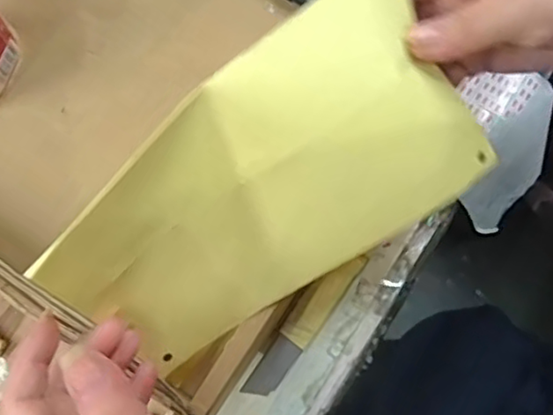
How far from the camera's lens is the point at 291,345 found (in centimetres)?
38.7

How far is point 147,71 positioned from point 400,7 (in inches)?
8.48

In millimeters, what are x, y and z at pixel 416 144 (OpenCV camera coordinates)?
(68, -31, 309)

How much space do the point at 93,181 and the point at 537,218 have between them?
93.6cm

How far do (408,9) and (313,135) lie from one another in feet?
0.253

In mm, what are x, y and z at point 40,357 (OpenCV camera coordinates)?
(-98, 62, 264)

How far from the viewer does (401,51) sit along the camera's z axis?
297 millimetres

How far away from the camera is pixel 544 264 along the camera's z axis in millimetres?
1133

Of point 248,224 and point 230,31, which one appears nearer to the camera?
point 248,224

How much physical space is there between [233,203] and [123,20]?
9.18 inches

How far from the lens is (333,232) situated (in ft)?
1.058

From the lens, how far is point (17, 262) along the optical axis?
40.3cm

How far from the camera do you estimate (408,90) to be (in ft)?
0.984

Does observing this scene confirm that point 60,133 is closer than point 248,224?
No

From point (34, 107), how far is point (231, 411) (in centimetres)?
23.9

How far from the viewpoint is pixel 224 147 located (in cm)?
27.5

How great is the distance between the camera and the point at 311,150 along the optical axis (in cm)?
29.0

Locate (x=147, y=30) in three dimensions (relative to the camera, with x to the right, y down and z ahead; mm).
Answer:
(-94, -130, 460)

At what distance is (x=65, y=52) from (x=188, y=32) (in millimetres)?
88

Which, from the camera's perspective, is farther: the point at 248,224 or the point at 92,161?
the point at 92,161

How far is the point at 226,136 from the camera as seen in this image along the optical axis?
273 mm
